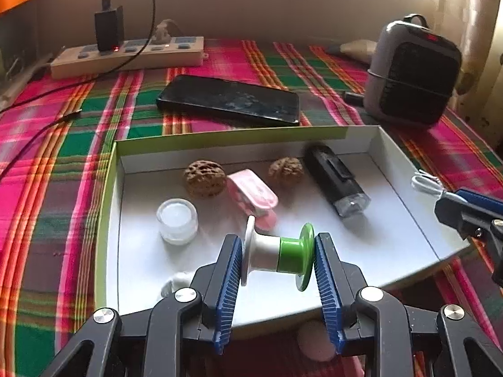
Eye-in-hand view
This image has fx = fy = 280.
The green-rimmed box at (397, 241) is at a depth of 20 centimetres.
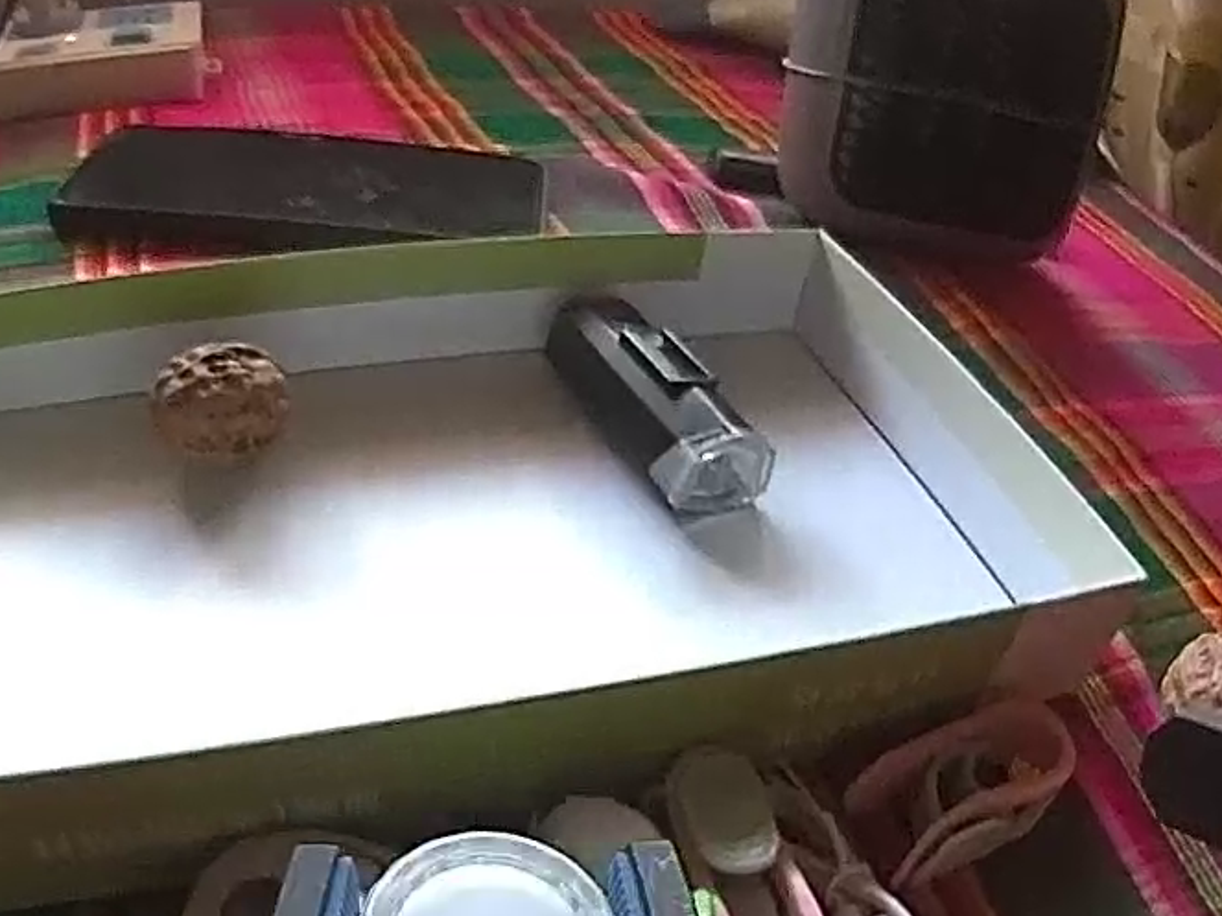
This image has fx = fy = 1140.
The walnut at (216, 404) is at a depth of 24 centimetres.
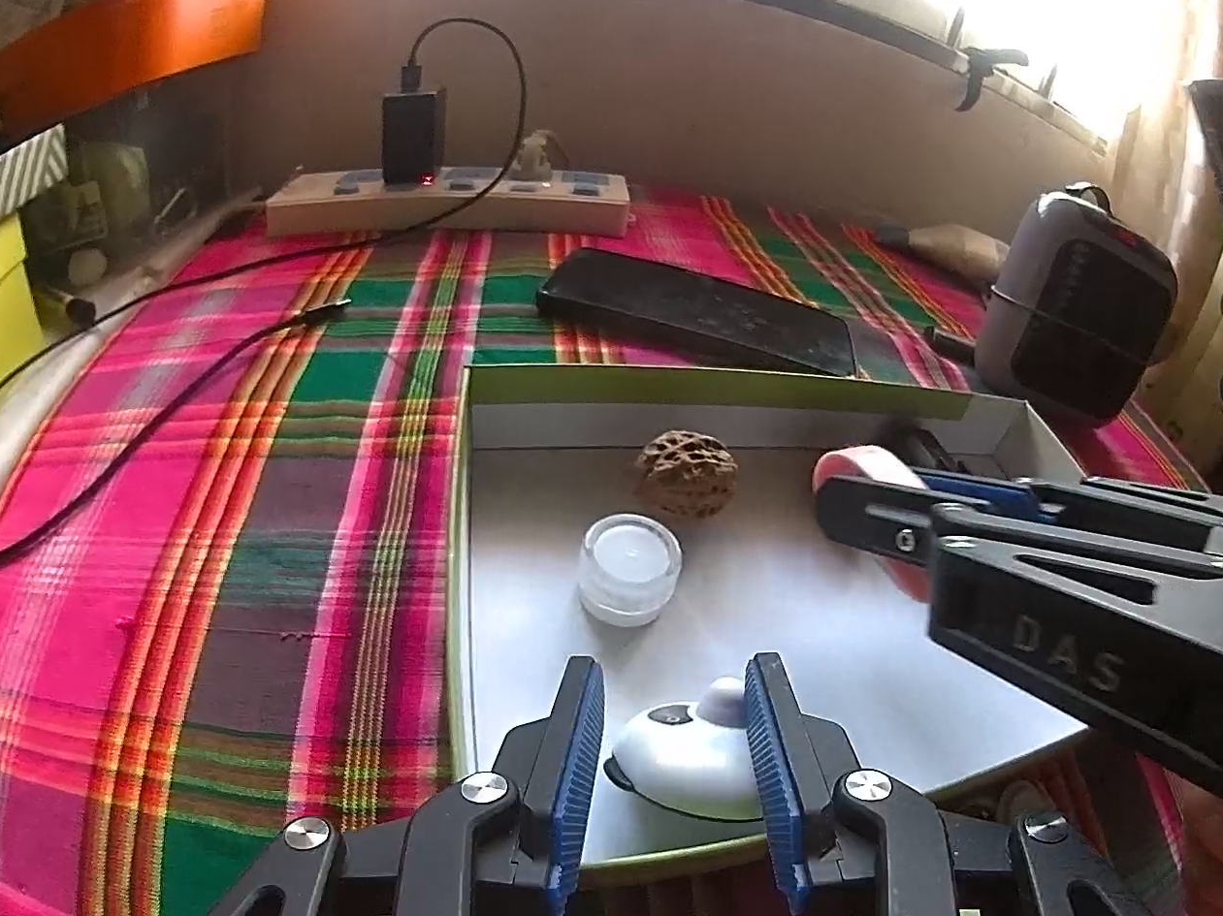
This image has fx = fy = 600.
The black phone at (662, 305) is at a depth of 28 centimetres.
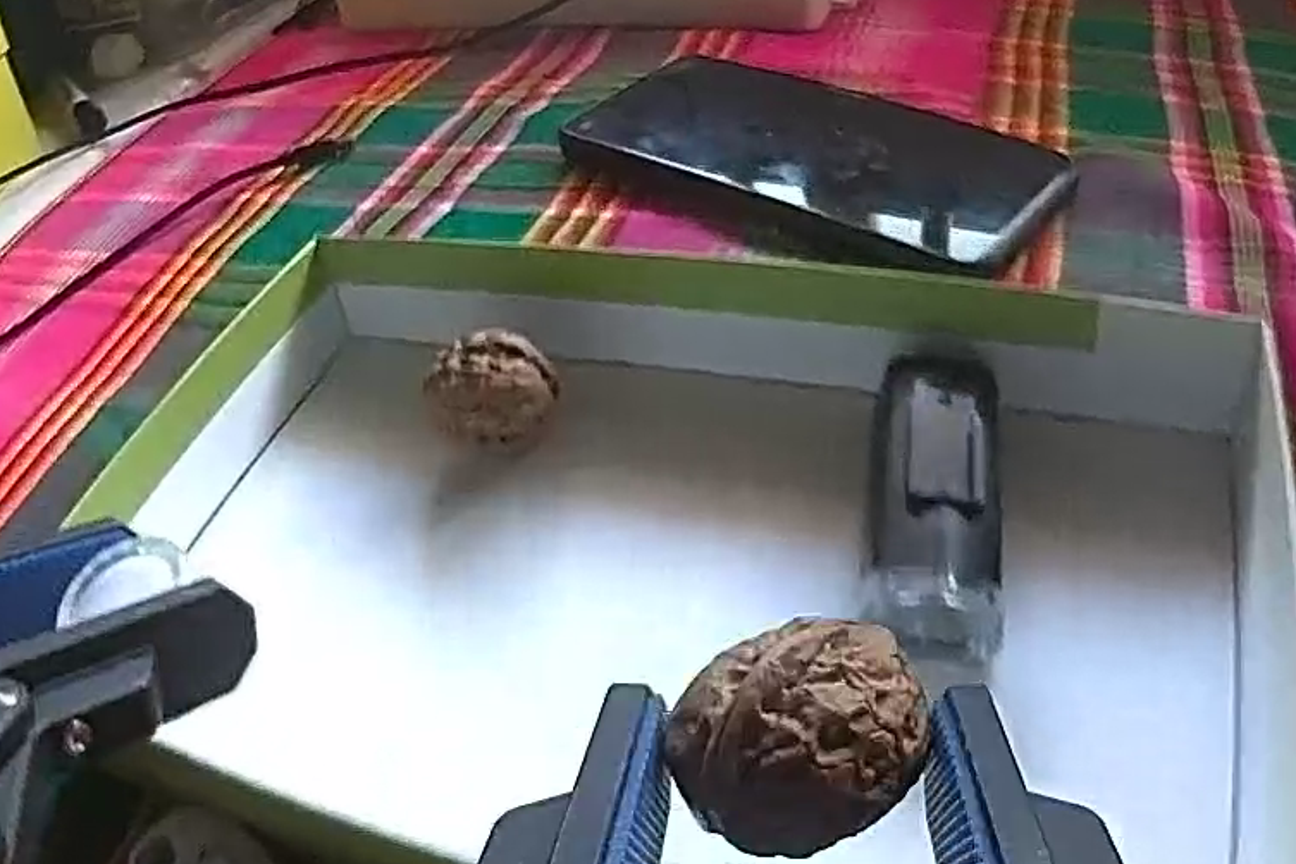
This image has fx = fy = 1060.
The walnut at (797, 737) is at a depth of 11 centimetres.
